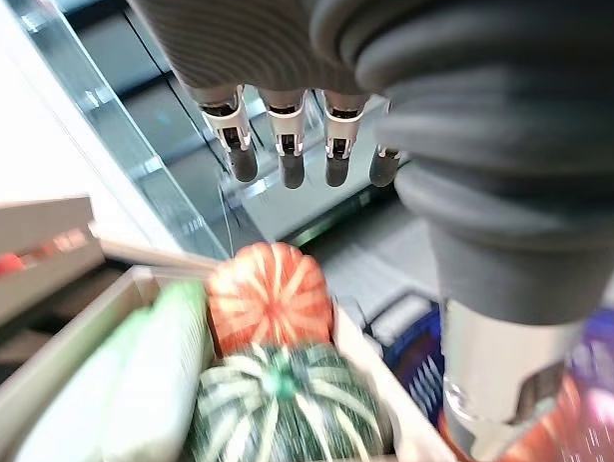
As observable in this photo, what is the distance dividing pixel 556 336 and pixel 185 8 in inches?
3.95

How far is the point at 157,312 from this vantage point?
356 mm

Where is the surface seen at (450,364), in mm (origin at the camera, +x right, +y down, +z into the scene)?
(39, 36, 82)

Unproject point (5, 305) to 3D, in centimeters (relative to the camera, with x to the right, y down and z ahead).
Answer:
(-28.8, 7.1, 30.1)

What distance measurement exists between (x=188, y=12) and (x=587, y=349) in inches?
23.27

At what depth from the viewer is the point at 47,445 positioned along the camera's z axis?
0.211 m

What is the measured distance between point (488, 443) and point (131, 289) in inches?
16.71

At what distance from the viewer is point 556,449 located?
0.366m

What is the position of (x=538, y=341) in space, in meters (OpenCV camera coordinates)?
(0.048, 0.023, 0.062)

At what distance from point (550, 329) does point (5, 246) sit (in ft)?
1.405

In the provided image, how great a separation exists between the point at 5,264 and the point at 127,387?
182mm

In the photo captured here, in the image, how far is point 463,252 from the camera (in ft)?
0.204

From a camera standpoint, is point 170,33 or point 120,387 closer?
point 170,33

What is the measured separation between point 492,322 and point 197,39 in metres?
0.091

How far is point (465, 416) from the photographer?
3.38 inches

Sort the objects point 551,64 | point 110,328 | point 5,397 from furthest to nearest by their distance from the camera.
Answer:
1. point 110,328
2. point 5,397
3. point 551,64

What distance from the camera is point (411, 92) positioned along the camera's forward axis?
0.056 metres

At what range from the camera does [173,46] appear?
3.08 inches

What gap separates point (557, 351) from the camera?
0.064m

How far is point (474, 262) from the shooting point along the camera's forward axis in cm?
6.1

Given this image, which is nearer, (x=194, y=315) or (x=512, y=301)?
(x=512, y=301)

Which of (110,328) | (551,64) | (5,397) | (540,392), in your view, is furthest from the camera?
(110,328)

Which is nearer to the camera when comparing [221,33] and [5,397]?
[221,33]
